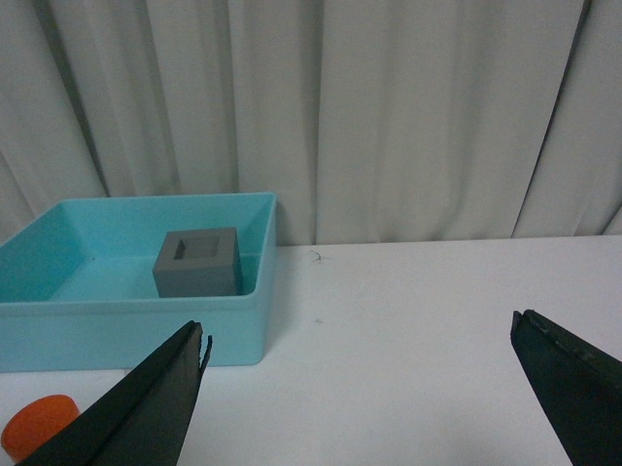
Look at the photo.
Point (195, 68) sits 46cm from the camera.
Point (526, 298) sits 50cm from the camera.
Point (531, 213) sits 59cm from the camera.
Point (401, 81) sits 49cm from the camera.
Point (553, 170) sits 55cm from the camera.
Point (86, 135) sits 54cm from the camera.
